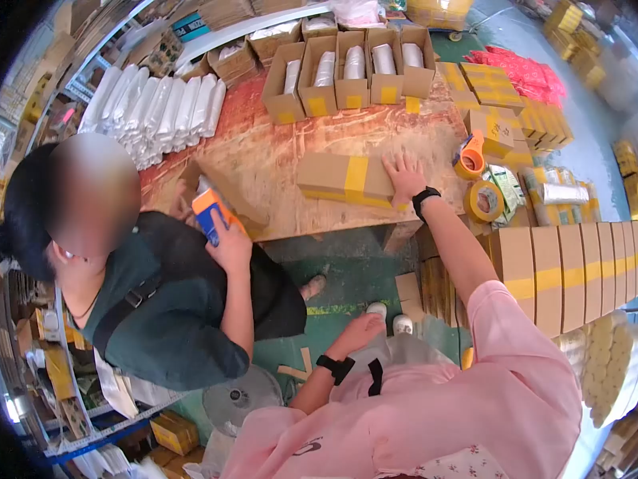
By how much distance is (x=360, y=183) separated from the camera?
0.590m

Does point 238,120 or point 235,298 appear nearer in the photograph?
point 235,298

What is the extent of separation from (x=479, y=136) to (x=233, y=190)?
818 millimetres

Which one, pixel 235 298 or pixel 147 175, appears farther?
pixel 147 175

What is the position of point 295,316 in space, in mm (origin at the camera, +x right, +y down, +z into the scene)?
(-88, 276, 859)

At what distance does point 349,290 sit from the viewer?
1.433 m

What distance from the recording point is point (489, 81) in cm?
89.5

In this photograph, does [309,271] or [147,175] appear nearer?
[147,175]

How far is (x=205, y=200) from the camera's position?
503 millimetres

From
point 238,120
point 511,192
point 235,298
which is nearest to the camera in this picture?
point 235,298

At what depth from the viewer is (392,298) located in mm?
1376

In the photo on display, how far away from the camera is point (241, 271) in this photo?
48.5 centimetres

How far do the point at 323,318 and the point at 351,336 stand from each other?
3.203 ft

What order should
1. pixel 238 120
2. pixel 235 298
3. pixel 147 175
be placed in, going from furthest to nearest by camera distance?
pixel 147 175, pixel 238 120, pixel 235 298

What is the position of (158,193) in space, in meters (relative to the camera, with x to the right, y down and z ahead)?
(-0.717, -0.204, 0.904)

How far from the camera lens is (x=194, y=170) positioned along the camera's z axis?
0.670 metres

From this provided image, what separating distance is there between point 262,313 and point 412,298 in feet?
3.037

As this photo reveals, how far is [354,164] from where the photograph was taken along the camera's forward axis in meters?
0.597

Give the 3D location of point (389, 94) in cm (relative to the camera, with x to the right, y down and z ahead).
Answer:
(22.5, -49.0, 70.0)

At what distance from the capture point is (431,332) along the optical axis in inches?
50.00

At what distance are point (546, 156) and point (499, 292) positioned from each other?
204.8 centimetres

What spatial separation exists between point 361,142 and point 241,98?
1.881ft

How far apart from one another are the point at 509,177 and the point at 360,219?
0.581 meters
